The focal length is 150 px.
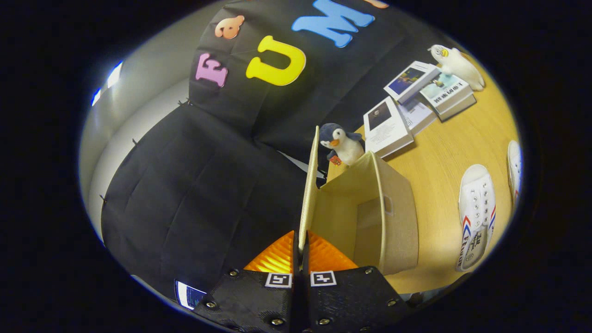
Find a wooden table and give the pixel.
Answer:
(444, 157)

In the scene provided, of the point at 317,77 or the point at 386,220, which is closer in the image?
the point at 386,220

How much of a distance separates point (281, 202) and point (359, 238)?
2.251ft

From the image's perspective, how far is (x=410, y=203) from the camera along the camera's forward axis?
270mm

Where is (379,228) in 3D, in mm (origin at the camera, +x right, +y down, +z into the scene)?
(211, 173, 343)

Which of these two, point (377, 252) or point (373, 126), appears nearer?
point (377, 252)

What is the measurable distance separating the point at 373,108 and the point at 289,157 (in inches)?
31.99

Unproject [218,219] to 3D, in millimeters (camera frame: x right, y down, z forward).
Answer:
(-476, 312, 748)

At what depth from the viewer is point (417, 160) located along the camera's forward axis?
1.097 ft

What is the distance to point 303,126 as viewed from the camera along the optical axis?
3.120 feet

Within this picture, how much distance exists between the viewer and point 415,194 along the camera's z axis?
30.3 centimetres

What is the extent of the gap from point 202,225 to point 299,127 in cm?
92.1

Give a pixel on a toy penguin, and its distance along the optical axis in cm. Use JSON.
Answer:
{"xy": [343, 144], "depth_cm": 54.3}

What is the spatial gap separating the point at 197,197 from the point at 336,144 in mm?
815

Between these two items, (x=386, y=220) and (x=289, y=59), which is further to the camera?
(x=289, y=59)

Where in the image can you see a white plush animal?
(458, 64)

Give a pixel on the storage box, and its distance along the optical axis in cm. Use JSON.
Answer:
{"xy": [393, 222], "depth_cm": 19.0}

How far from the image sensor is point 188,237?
1.949 ft

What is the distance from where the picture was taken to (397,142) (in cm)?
36.0

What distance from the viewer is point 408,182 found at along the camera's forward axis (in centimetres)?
32.4

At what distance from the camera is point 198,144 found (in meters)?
0.865
